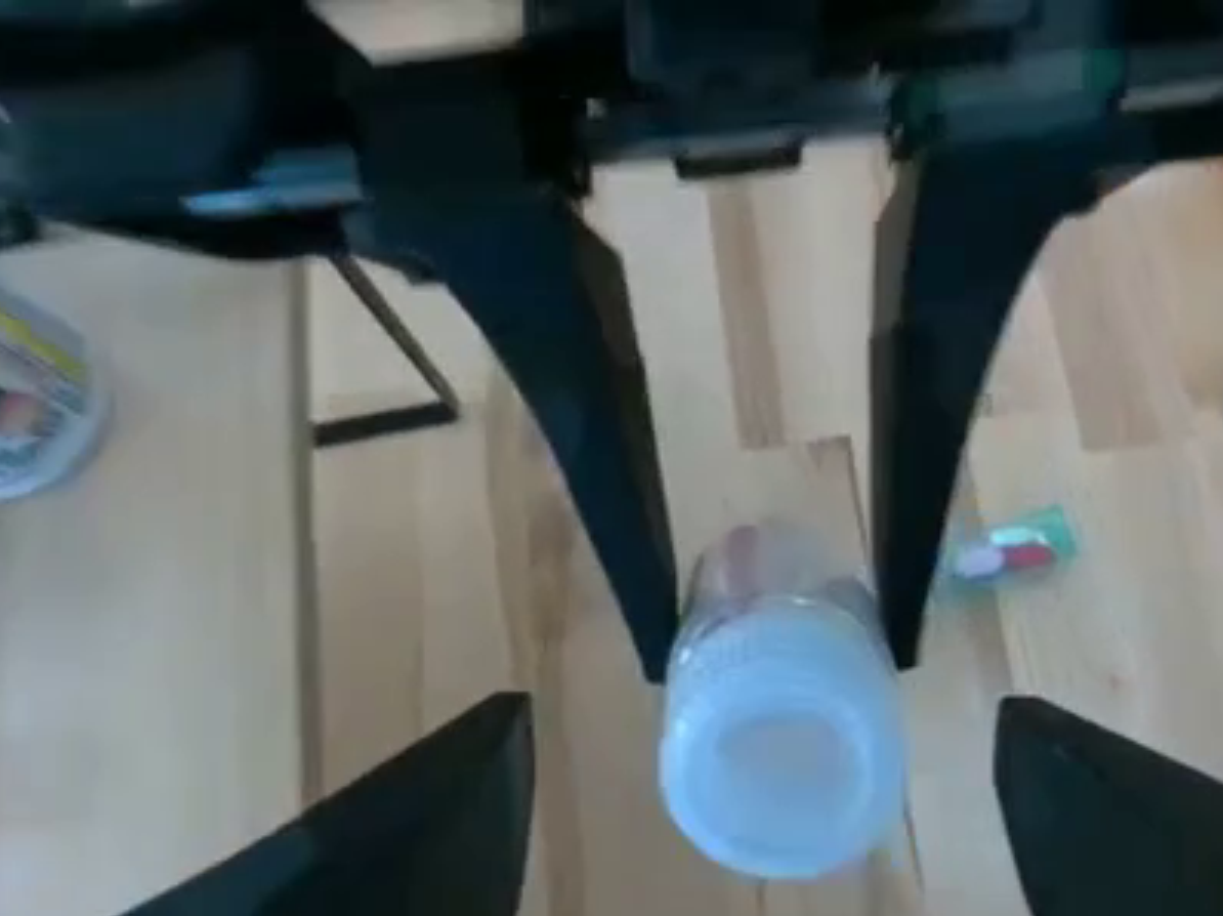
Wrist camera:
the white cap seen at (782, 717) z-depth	12 cm
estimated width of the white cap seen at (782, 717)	3 cm
